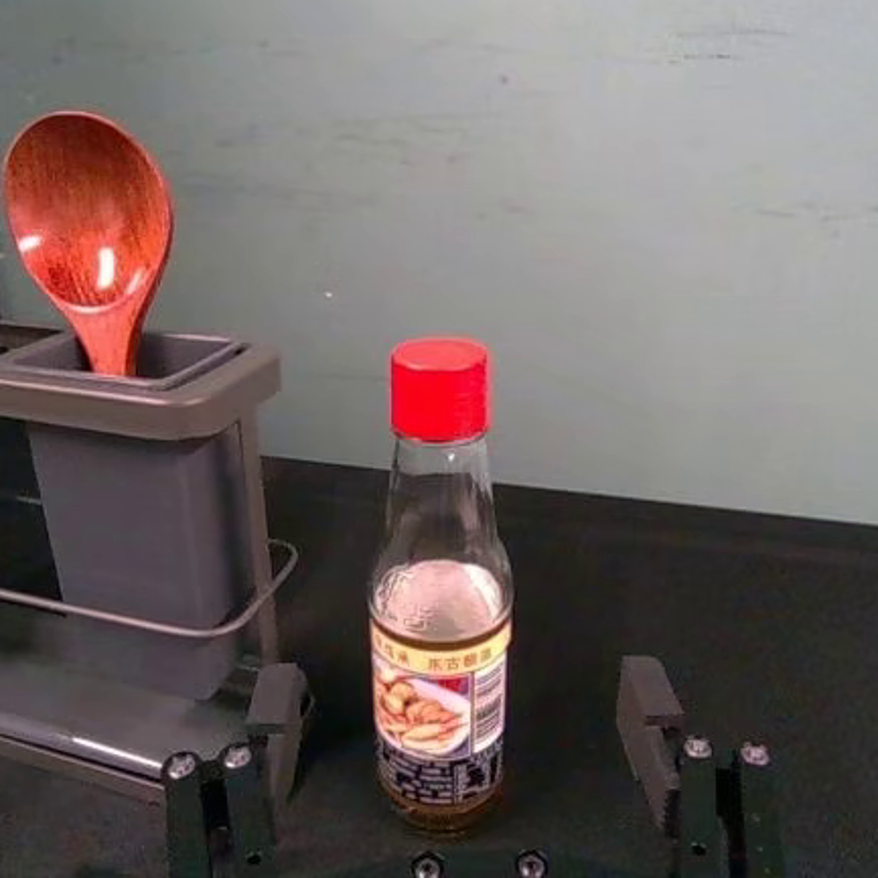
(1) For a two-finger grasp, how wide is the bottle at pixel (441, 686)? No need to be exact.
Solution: 4 centimeters
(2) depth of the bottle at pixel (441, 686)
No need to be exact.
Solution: 25 centimeters
